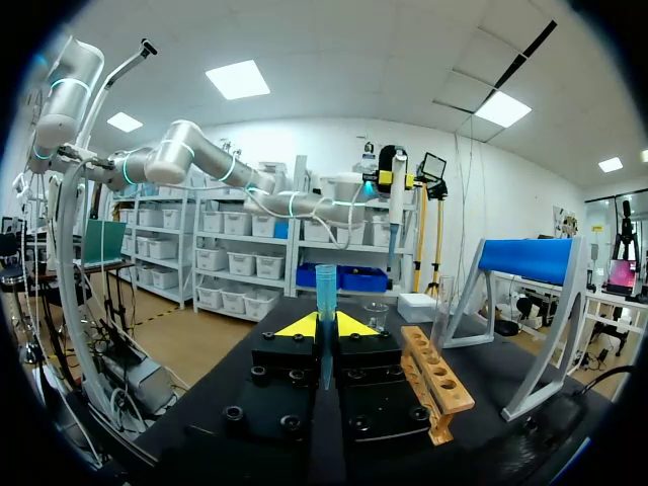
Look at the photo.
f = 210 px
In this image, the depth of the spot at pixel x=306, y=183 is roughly 235.7 cm.
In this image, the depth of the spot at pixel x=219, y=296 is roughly 207.2 cm.
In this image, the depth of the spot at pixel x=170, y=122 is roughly 236.6 cm.
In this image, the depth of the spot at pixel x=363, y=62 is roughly 149.5 cm.
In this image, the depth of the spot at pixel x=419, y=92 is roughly 179.1 cm.
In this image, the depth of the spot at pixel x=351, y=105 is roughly 227.1 cm.
